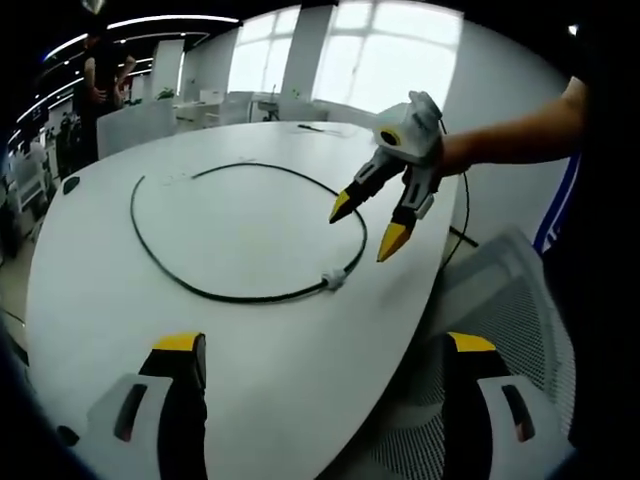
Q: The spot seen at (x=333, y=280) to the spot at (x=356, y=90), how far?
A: 283.8 centimeters
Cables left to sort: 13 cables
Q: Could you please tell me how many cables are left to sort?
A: There are 13 cables left to sort.
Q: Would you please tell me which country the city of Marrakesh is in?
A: Marrakesh is in Morocco.
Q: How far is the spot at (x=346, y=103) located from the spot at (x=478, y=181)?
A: 192.2 centimeters
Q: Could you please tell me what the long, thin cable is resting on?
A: The cable is resting on top of the table.
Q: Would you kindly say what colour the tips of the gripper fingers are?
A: The tips of the gripper fingers are yellow.
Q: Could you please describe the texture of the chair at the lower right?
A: The chair has a fine mesh texture.
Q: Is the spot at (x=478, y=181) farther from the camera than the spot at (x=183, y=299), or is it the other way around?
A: the spot at (x=478, y=181)
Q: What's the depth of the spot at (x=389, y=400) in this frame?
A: 17.8 centimeters
